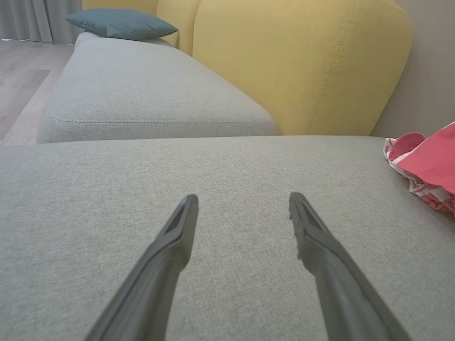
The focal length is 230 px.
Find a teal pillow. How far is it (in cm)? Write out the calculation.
Position in the image: (122, 24)
Opposite edges: (66, 17), (177, 29)
Size in pixels = sqrt((177 - 66)**2 + (29 - 17)**2) = 112 px
Actual size ~ 64.7 cm
Distance = focal length * actual size / size in pixels = 230 * 64.7 / 112 = 132.9 cm
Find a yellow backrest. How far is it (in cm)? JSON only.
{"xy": [312, 55], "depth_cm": 57.2}
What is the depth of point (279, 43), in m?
0.675
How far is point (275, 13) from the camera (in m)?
0.698
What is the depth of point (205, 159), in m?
0.300
